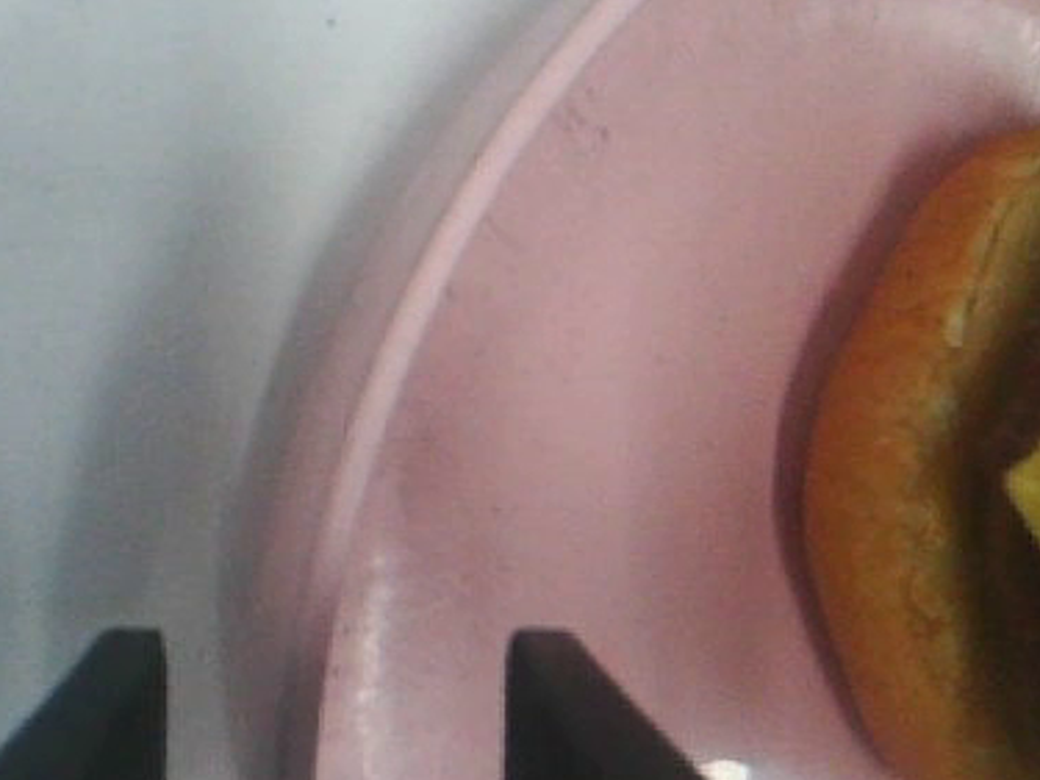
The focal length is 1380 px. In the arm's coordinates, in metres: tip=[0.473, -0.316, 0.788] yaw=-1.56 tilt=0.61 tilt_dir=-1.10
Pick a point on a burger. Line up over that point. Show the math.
Burger: pixel (1016, 473)
Spot straight below the gripper: (187, 638)
Error right in the picture ≈ 0.076 m
Error up in the picture ≈ 0.018 m
Picture right, in the arm's axes = (cos(yaw), sin(yaw)) = (cos(-1.56), sin(-1.56)) = (0.011, -1.000)
Picture up, in the arm's axes = (-sin(yaw), cos(yaw)) = (1.000, 0.011)
Move = error right · picture right + error up · picture up = 0.076 · (0.011, -1.000) + 0.018 · (1.000, 0.011) = (0.019, -0.076) m
Target = tip + move = (0.473, -0.316) + (0.019, -0.076) = (0.492, -0.392) m
Distance to move = √(0.019² + (-0.076)²) = 0.078 m
Already lined up (within 0.02 m)? 0.078 ≥ 0.02, so no
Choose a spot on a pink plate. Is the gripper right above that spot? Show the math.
Pink plate: pixel (542, 426)
Spot straight below the gripper: (187, 638)
Error right in the picture ≈ 0.042 m
Error up in the picture ≈ 0.021 m
Picture right, in the arm's axes = (cos(yaw), sin(yaw)) = (cos(-1.56), sin(-1.56)) = (0.011, -1.000)
Picture up, in the arm's axes = (-sin(yaw), cos(yaw)) = (1.000, 0.011)
Move = error right · picture right + error up · picture up = 0.042 · (0.011, -1.000) + 0.021 · (1.000, 0.011) = (0.021, -0.042) m
Target = tip + move = (0.473, -0.316) + (0.021, -0.042) = (0.494, -0.358) m
Distance to move = √(0.021² + (-0.042)²) = 0.047 m
Lined up (within 0.02 m)? 0.047 ≥ 0.02, so no
